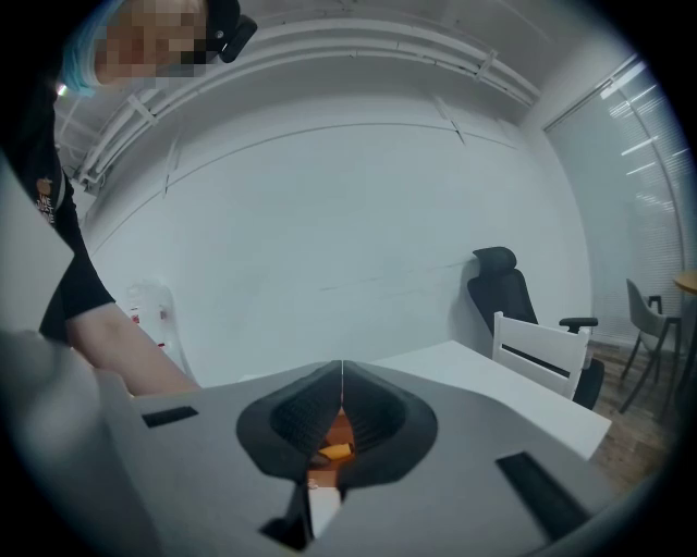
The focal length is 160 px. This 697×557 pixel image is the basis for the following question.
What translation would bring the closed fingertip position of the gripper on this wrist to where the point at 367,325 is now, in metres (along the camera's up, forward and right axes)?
(-0.197, 0.737, 0.107)

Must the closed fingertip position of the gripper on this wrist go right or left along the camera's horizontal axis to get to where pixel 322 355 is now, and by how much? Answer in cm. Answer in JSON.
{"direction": "left", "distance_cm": 13.0}

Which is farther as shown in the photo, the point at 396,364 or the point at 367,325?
the point at 367,325

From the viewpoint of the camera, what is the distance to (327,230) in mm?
856

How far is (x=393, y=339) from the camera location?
2.776 feet

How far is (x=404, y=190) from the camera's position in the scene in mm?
887

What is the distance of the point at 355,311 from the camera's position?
0.845 meters

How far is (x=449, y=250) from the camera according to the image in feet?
2.905

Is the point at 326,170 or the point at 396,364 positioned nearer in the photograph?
the point at 396,364

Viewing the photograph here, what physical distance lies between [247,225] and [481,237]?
1.469 m

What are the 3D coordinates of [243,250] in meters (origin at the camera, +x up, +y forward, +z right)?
(0.158, 0.833, -0.596)

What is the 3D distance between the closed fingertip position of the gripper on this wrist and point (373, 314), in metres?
0.766

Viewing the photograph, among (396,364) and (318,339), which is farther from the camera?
(318,339)

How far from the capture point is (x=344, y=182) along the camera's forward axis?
0.872m

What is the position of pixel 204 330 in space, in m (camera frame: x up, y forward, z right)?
(-0.324, 0.809, -0.905)

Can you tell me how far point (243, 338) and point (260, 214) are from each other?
71.9 centimetres

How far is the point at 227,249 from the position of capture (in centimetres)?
82.9

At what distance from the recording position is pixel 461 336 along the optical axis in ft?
2.842

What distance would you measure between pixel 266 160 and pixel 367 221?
776 mm

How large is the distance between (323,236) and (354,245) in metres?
0.169

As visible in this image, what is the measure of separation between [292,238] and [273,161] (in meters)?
0.556

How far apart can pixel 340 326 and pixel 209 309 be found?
0.802 meters

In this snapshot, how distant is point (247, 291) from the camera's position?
0.826 meters

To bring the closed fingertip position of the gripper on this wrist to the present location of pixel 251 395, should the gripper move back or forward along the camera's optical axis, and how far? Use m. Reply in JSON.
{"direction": "back", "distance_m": 0.048}

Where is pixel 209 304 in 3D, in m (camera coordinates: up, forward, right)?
(-0.155, 0.815, -0.841)
